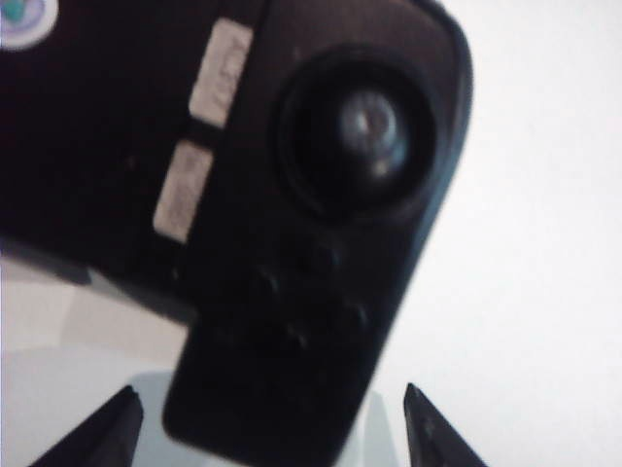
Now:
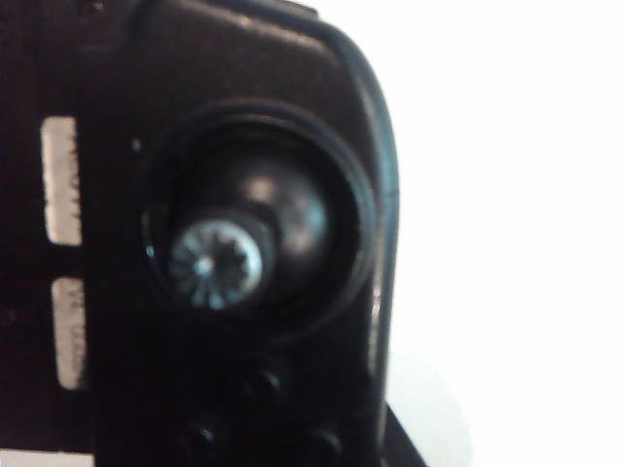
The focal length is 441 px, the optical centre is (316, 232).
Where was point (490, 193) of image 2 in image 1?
[537, 200]
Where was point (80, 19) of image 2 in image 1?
out of view
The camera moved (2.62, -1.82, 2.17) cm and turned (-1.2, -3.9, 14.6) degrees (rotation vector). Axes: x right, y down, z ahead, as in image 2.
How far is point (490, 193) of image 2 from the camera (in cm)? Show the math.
In image 1: (537, 200)
Lens distortion: small
With the camera's turn undone = (537, 200) rotated by (1.2, 3.9, -14.6) degrees = (559, 129)
Parallax in x = 559 - 490 = 69 px
Pixels from centre = 559 - 316 = 243 px
Depth = (focal length × move right - pixels from centre × move ahead) / parallax = (441 × 2.62 - 243 × 2.17) / 69 = (1155.42 - 527.31) / 69 = 628.11 / 69 = 9.1 cm
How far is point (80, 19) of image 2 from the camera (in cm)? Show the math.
In image 1: out of view, so can't triangulate
Estimated depth ≈ 5.8 cm
